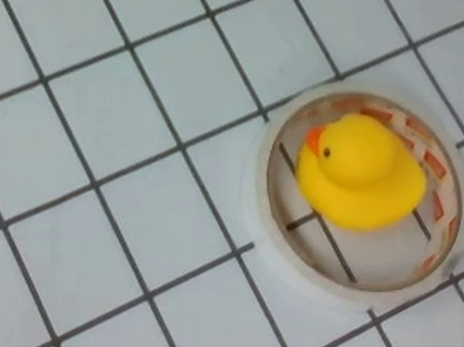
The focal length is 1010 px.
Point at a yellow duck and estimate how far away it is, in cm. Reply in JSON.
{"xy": [363, 179], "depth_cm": 38.8}
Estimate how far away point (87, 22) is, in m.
0.42
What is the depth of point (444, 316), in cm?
41.7
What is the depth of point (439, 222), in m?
0.42
